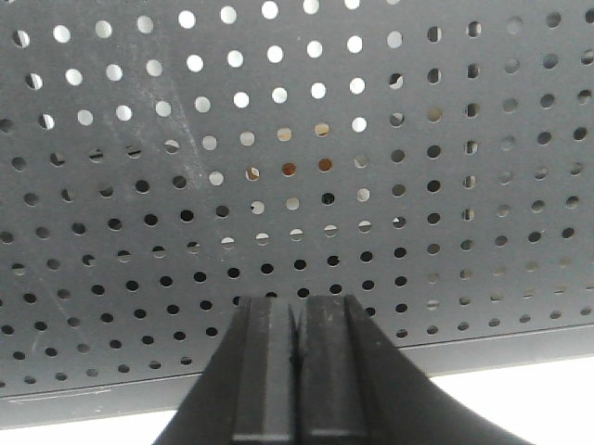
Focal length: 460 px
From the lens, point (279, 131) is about 193mm away.
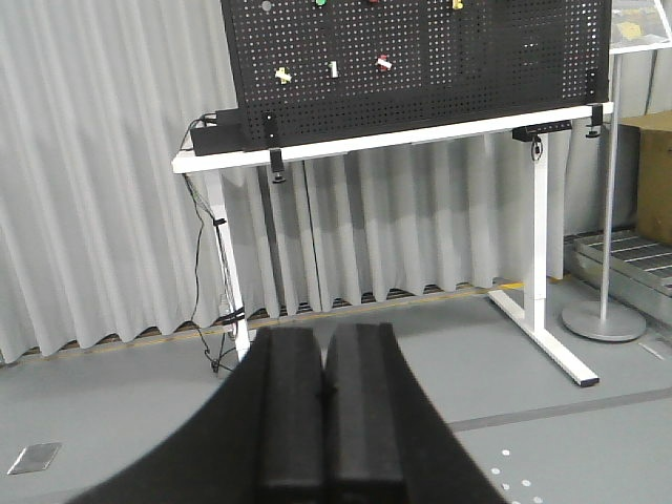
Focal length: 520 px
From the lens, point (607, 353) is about 1729mm away.
